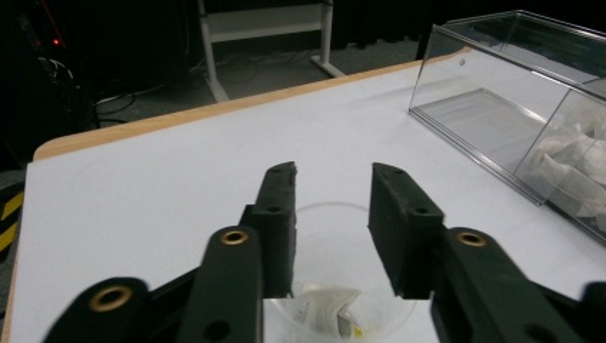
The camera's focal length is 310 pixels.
Depth reading at the spot at (529,227) in cm? Digits only. 27.5
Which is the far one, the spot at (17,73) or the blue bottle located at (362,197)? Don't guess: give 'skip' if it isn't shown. skip
Can the camera see the tea bag right now? yes
distance camera the spot at (500,202)
(Unit: cm) Digits only. 29.7
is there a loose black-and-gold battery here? no
